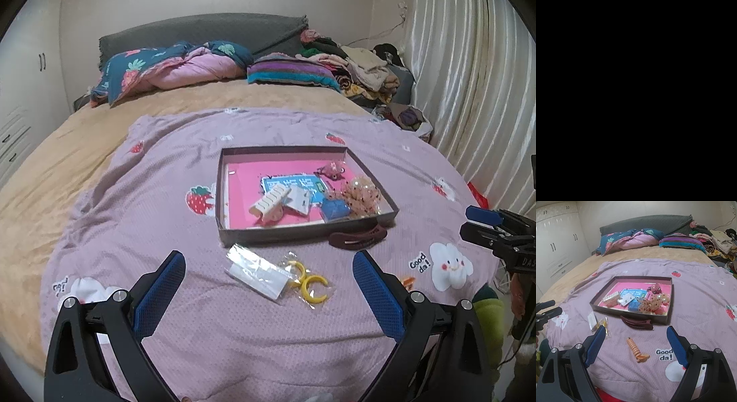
> Please compute the straight-line distance between the dark red clip at <637, 323> and the orange hair clip at <637, 350>.
Roughly 7.7 centimetres.
> How far into the scene is the quilt at <706, 301>, counting from the camera?
It's roughly 29.2 centimetres from the lens.
> What is the depth value of the orange hair clip at <637, 350>?
Close to 22.2 centimetres.
> the tray at <631, 314> or point <631, 347> nearer to camera
Pretty sure it's point <631, 347>.
> Find out if point <606, 226> is farther than 130 centimetres from the camera
Write 1 for yes and 0 for no.
1
> the dark red clip at <637, 323> or point <715, 286> nearer to camera
Pretty sure it's the dark red clip at <637, 323>.
> Guess how far point <577, 256> is from the lens.
Somewhere near 207.5 centimetres.
> point <688, 246> vs point <618, 298>, which is further away
It's point <688, 246>.
